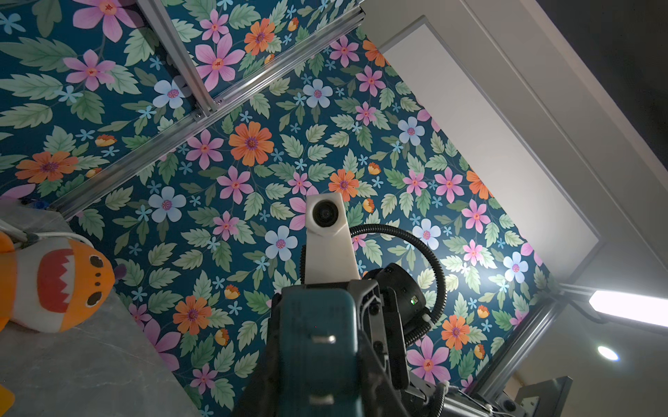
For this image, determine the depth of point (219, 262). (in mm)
approx. 594mm
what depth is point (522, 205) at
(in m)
approx. 0.807m
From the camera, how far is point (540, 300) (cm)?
approx. 74.5cm
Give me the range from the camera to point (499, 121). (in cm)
approx. 84.1cm
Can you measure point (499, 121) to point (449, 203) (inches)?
approx. 15.3in
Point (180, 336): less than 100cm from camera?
yes
